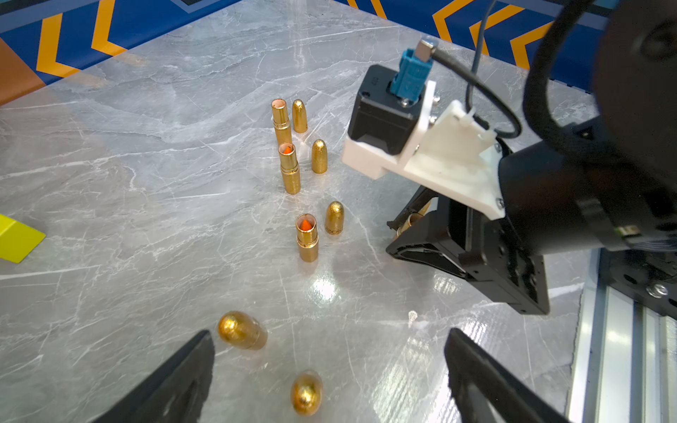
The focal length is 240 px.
does the bullet-shaped cap at (x=334, y=217) fall within 270 millimeters of gripper tips
yes
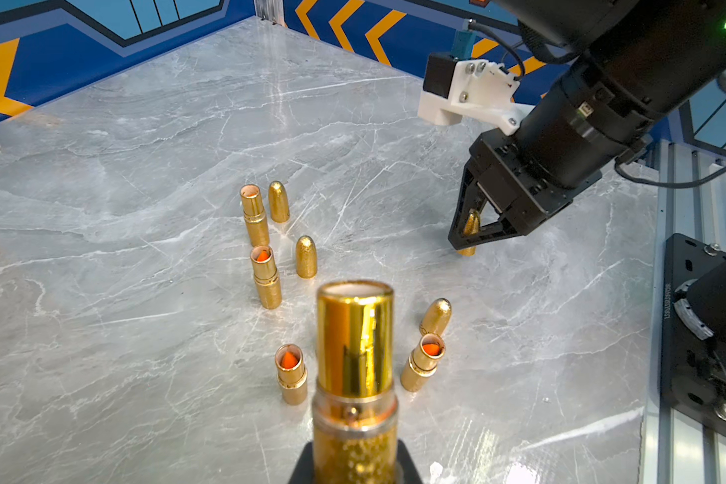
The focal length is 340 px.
does the cap at (x=472, y=224) fall within 200 millimeters of gripper tips
no
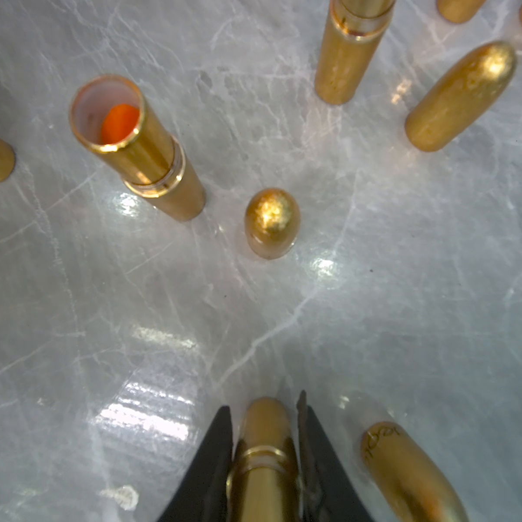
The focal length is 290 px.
does the loose gold cap at (x=408, y=470) fall within 30 millimeters of gripper tips
no
